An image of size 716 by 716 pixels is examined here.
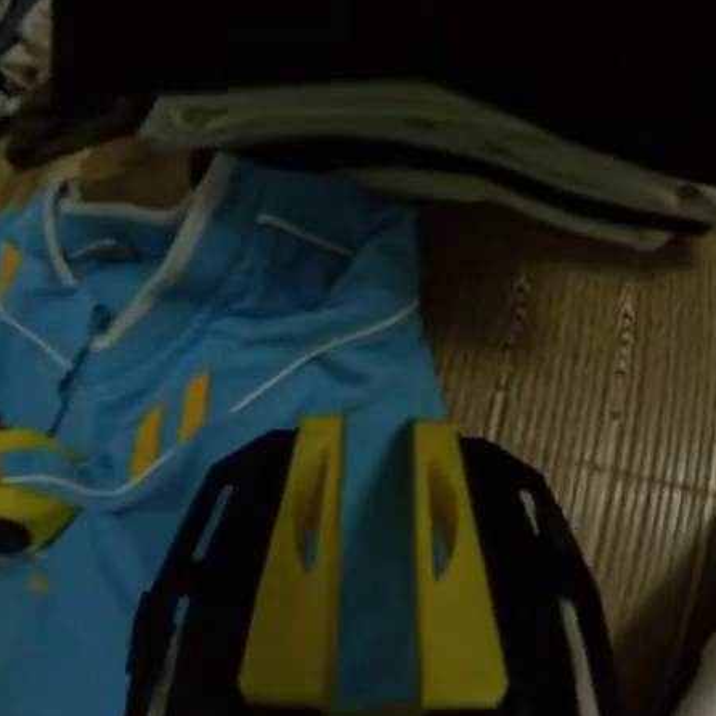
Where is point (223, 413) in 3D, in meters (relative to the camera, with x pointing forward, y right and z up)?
(0.256, -0.078, -0.030)

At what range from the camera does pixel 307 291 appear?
266 millimetres

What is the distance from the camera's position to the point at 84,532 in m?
0.261

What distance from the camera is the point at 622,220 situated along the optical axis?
22.3 centimetres

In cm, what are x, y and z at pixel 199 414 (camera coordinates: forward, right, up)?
(25.6, -9.3, -3.1)

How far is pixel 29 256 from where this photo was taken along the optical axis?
326 mm

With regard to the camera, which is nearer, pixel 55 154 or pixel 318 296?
pixel 318 296

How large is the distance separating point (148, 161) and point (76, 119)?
5.11 inches

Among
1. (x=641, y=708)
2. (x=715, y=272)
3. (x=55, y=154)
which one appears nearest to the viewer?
(x=641, y=708)

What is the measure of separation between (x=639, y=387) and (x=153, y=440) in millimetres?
290

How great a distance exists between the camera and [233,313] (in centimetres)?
27.6

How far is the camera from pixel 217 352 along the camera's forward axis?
27.4 centimetres

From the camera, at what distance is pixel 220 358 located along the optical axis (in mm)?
272

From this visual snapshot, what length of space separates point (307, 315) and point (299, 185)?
0.075 m

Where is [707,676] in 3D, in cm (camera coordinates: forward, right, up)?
(11.4, 14.0, -11.9)

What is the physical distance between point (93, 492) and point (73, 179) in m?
0.316

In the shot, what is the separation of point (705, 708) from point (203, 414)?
288 millimetres

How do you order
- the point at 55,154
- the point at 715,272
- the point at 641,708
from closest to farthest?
the point at 641,708 < the point at 715,272 < the point at 55,154

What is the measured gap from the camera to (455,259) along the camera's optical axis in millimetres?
273

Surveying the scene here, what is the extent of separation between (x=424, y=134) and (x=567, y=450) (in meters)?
0.178

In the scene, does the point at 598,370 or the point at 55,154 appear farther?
the point at 55,154

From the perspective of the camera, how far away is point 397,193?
27.4 cm
